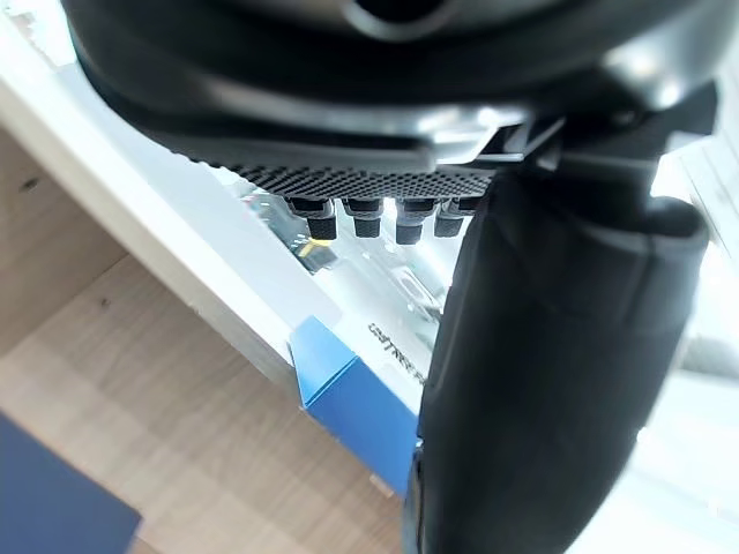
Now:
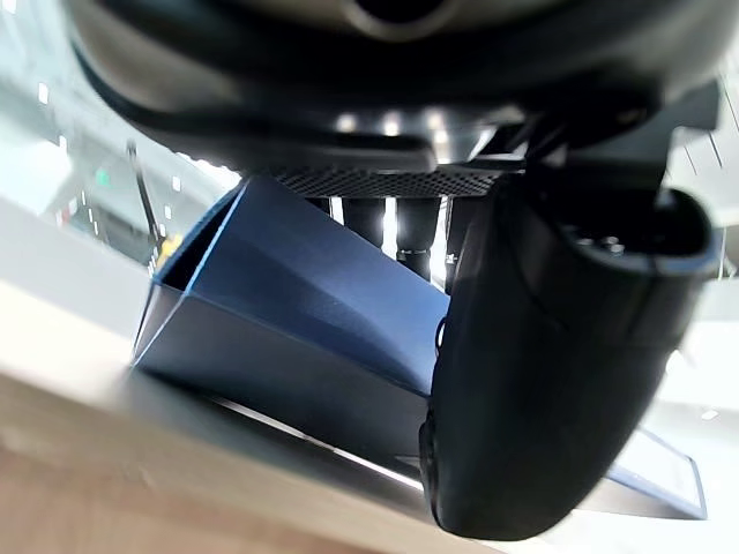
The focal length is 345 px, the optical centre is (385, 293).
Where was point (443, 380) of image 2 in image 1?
on the gripper
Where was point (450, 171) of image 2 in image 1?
on the gripper
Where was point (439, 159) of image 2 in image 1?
on the gripper
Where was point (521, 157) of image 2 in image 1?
on the gripper
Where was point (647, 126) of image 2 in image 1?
on the gripper
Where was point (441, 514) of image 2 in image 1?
on the gripper
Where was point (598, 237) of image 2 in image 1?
on the gripper
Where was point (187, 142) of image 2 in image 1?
on the gripper
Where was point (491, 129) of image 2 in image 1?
on the gripper
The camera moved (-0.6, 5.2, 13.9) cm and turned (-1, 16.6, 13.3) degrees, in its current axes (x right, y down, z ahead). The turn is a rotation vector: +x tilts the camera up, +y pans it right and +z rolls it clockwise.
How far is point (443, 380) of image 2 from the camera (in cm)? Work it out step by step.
Match in image 1: it moves with the camera, so can't triangulate
Estimated depth ≈ 6.7 cm
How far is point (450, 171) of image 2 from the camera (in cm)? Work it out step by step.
Match in image 1: it moves with the camera, so can't triangulate
Estimated depth ≈ 7.2 cm
